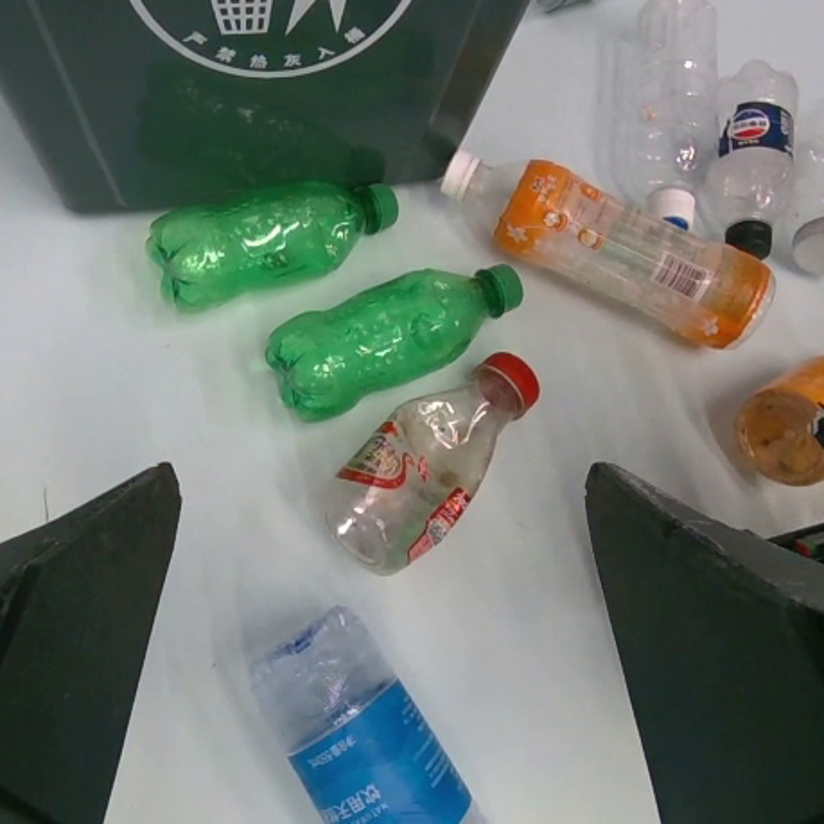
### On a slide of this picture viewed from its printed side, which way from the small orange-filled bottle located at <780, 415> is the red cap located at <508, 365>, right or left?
left

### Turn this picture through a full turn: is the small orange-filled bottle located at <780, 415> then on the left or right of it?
right

